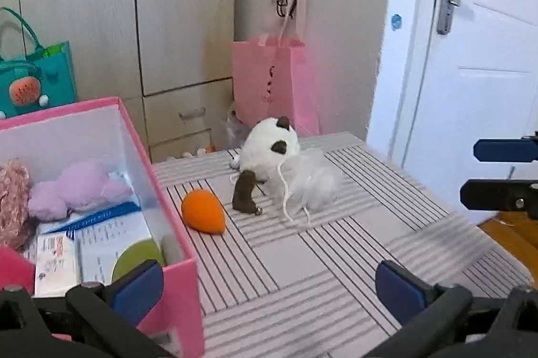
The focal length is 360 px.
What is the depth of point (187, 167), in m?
0.47
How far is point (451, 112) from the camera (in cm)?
88.0
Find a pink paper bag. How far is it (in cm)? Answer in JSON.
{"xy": [273, 83], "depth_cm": 93.0}
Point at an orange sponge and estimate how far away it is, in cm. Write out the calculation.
Pixel: (204, 211)
Edges: (203, 189), (203, 233)
Apparent size = 233 - 189 = 44 px
Real size: about 4.4 cm
Depth = focal length * real size / apparent size = 360 * 4.4 / 44 = 36.0 cm
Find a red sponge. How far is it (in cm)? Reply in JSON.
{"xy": [4, 271], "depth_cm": 24.4}
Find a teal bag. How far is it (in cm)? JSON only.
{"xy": [20, 92], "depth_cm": 65.8}
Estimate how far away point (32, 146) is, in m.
0.35
